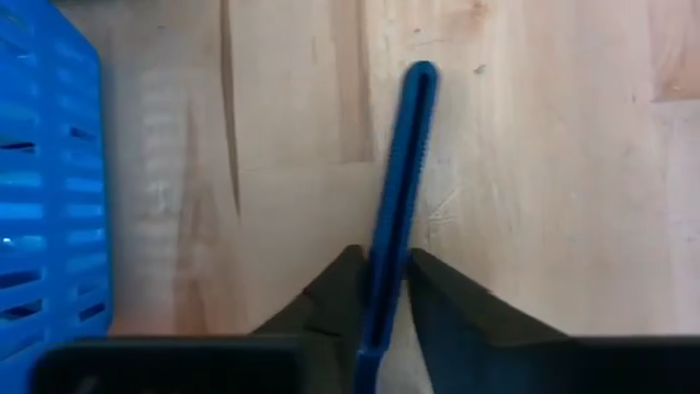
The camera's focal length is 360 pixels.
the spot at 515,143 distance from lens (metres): 0.105
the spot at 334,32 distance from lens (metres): 0.108
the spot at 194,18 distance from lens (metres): 0.109
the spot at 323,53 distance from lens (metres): 0.108
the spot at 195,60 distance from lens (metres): 0.109
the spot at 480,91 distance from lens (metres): 0.106
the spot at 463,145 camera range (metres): 0.105
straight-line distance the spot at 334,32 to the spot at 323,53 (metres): 0.007
